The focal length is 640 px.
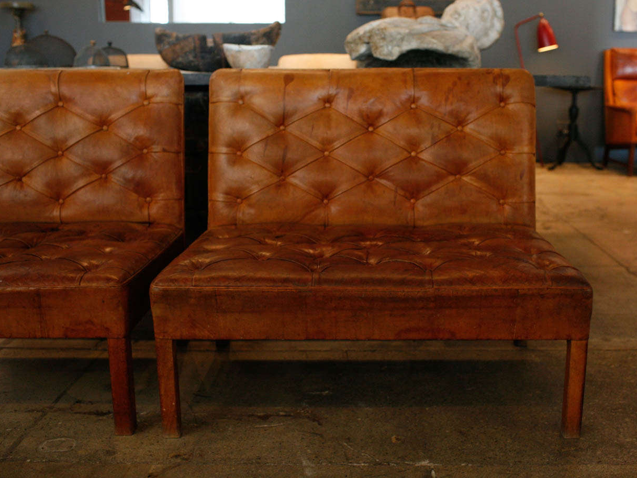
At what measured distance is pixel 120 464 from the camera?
1.31m

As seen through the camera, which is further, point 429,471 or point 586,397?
point 586,397

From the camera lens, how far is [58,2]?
6.49 meters

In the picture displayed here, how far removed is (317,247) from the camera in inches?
60.6

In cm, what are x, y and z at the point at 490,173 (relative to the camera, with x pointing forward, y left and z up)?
(178, -48, 18)

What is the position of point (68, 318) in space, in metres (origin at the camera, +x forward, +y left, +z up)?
(1.35, 0.53, -0.17)

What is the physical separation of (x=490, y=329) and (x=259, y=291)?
0.49 metres

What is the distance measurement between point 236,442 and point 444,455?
1.46 ft

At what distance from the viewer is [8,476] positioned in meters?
1.26

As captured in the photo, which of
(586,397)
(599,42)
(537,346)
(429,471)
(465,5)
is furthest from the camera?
(599,42)

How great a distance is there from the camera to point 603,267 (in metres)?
2.71

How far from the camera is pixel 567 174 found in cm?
575

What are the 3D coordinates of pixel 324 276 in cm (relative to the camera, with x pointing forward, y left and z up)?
(133, -1, -8)

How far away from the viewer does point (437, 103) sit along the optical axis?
1.79m

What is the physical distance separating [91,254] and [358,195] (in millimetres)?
735

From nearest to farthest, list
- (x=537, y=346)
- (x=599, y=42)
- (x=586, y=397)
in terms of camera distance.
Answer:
(x=586, y=397) → (x=537, y=346) → (x=599, y=42)

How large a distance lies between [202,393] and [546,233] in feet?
7.59

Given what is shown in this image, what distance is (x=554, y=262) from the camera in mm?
1388

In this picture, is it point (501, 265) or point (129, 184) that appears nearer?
point (501, 265)

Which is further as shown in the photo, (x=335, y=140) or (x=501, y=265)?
(x=335, y=140)

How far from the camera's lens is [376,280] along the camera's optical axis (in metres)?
1.32

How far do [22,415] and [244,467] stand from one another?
0.59 metres

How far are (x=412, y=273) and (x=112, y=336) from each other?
649mm
